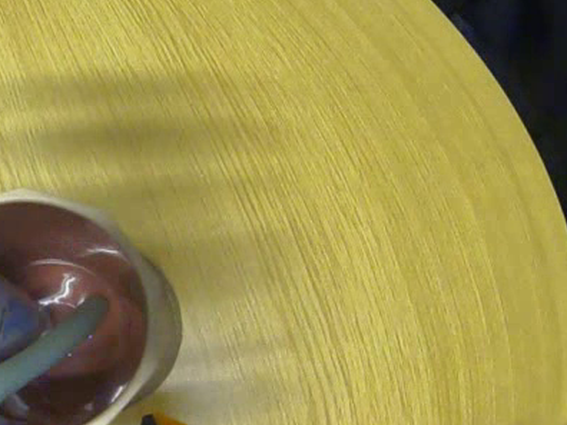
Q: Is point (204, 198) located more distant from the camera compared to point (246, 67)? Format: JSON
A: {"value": false}
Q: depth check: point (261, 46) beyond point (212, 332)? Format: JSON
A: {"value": true}
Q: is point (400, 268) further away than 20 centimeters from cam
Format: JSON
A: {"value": true}
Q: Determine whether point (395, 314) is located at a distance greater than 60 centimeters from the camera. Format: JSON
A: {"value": false}
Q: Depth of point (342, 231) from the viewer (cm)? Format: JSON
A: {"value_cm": 37.2}
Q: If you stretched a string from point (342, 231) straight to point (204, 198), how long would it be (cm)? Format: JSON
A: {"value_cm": 12.0}
